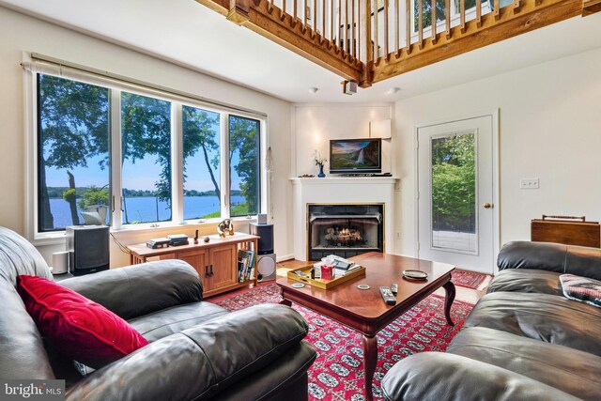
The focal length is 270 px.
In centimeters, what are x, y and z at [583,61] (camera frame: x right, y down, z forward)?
(300, -147, 291)

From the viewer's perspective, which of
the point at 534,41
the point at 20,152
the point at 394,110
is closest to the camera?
the point at 20,152

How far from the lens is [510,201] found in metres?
3.37

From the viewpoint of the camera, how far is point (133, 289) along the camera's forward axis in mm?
1444

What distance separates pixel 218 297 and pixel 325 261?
139 cm

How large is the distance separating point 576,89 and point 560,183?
1013mm

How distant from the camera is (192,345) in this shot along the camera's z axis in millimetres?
748

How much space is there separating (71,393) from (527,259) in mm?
2438

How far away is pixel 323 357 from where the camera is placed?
1.75 metres

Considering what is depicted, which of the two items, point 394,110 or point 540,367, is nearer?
point 540,367

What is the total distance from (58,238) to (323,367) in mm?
2390

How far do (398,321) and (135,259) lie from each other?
7.78 ft

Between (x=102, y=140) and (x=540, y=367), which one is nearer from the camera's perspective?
(x=540, y=367)

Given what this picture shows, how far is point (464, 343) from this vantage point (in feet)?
3.60

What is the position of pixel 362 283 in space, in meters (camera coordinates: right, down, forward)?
(0.42, 0.57, 1.88)

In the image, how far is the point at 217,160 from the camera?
3.58 meters

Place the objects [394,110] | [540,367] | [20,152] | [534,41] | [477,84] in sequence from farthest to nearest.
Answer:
1. [394,110]
2. [477,84]
3. [534,41]
4. [20,152]
5. [540,367]

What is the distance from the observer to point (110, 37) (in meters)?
2.55

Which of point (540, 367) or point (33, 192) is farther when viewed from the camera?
point (33, 192)

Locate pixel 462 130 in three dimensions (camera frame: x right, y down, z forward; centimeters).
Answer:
(219, -95, 371)

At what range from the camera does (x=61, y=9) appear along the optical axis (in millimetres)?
2172

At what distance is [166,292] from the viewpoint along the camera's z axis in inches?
60.4

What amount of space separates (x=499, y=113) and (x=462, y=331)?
3.26 meters
